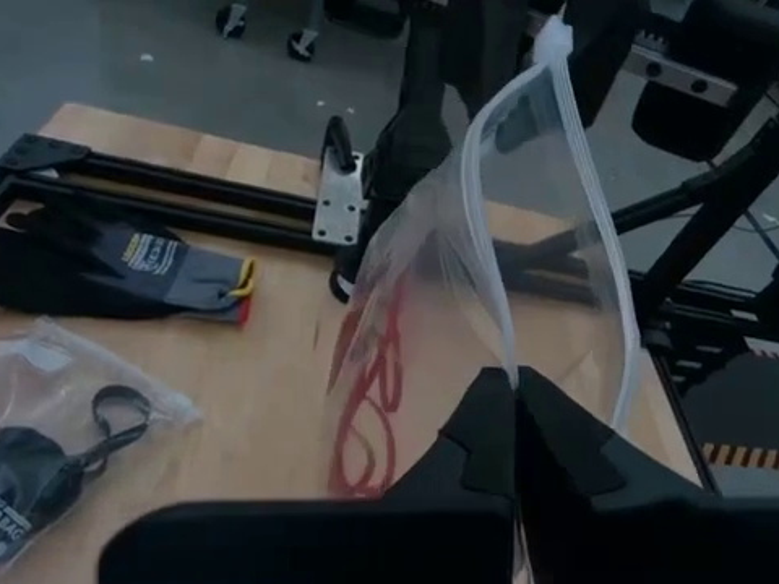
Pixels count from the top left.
Current distance from fingertips to the bag seen at <49, 404> (centimeters)?
42.0 centimeters
